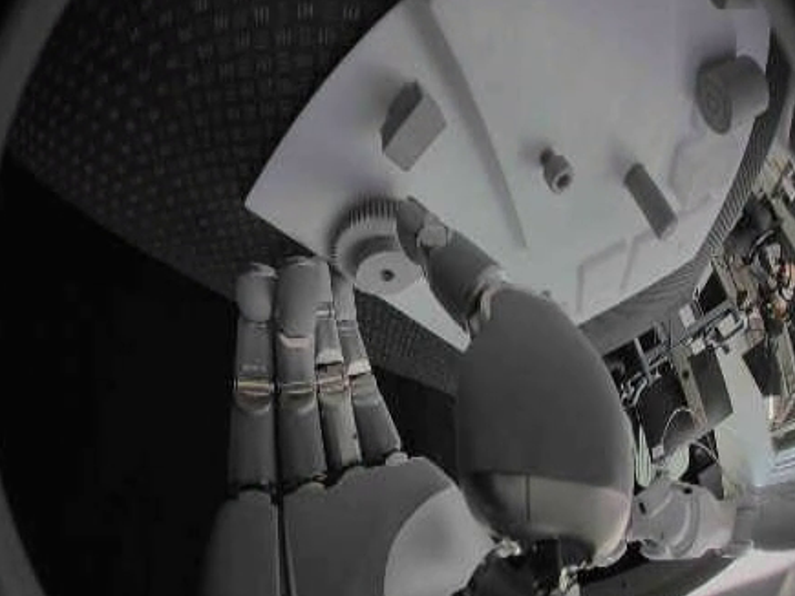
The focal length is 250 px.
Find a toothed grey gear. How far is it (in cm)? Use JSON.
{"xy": [368, 247], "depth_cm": 13.1}
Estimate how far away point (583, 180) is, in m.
0.109
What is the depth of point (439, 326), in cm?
25.3
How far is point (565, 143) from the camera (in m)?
0.092
